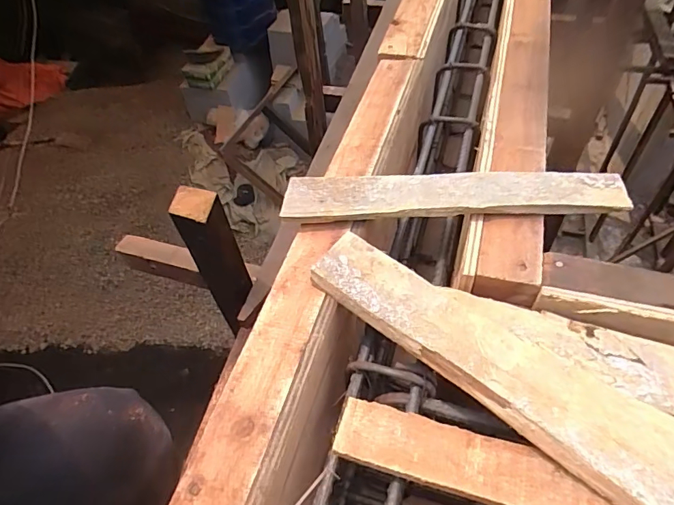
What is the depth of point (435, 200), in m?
0.471
